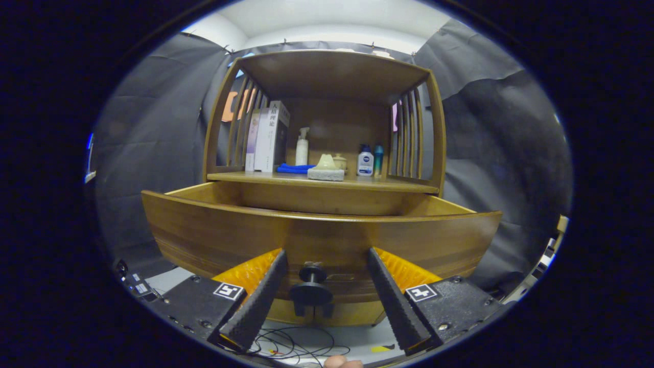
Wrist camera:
[request] distance camera the countertop at pixel (327,181)
Roughly is fine. Reply in plain English.
[reply] The range from the camera to the countertop at pixel (327,181) is 31 centimetres.
[request] which one closer to camera, the wooden drawer at pixel (327,232) or the teal bottle at pixel (378,159)? Reply in plain English.
[reply] Between the teal bottle at pixel (378,159) and the wooden drawer at pixel (327,232), the nearer to the camera turns out to be the wooden drawer.
[request] how far is it the blue cloth at pixel (293,168) to the white pump bottle at pixel (302,147)
Roughly is fine. Reply in plain English.
[reply] The segment joining the blue cloth at pixel (293,168) and the white pump bottle at pixel (302,147) has a length of 13 centimetres.
[request] How far does the camera sit from the blue cloth at pixel (293,168)? Roughly is fine. Reply in plain English.
[reply] The camera is separated from the blue cloth at pixel (293,168) by 50 centimetres.
[request] please estimate depth for the white pump bottle at pixel (302,147)
Roughly is fine. Reply in plain English.
[reply] The depth of the white pump bottle at pixel (302,147) is 59 centimetres.
